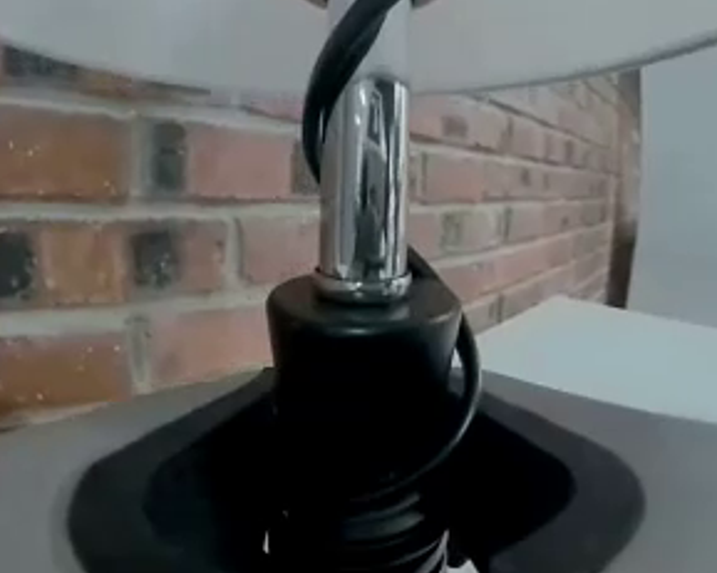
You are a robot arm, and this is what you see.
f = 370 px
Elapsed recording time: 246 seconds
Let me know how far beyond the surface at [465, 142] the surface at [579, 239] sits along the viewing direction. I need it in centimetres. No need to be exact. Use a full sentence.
The camera's distance to the surface at [579, 239] is greater than its distance to the surface at [465, 142] by 33 cm.
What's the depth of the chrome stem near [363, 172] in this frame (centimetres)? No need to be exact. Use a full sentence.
The estimated depth of the chrome stem near [363, 172] from the camera is 7 cm.
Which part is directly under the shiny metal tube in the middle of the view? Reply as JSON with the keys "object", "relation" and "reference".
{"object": "black cylindrical piece", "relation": "under", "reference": "shiny metal tube"}
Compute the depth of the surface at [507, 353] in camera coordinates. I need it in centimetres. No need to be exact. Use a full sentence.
The scene depth at the surface at [507, 353] is 39 cm.
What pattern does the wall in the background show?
It shows rows of reddish bricks separated by pale mortar lines.
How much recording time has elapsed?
The elapsed recording time is 246 seconds.
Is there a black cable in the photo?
Yes, there is.
